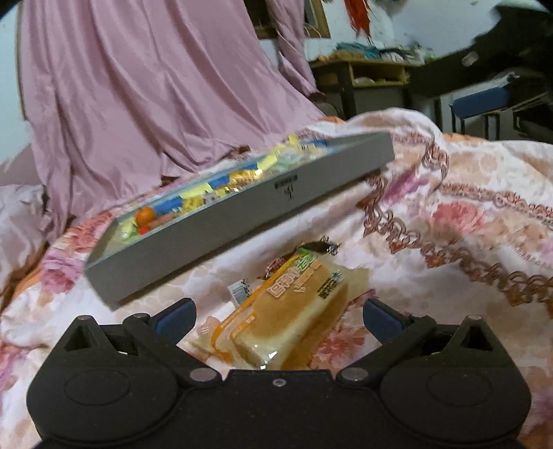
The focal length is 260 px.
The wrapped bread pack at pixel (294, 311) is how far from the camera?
I'd estimate 0.173 m.
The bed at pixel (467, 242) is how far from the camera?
I'd estimate 0.242 m.
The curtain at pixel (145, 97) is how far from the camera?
I'd estimate 0.671 m.
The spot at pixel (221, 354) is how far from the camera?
I'd estimate 0.170 m.
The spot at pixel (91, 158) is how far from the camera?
I'd estimate 0.690 m.
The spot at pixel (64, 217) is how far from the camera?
I'd estimate 0.627 m.
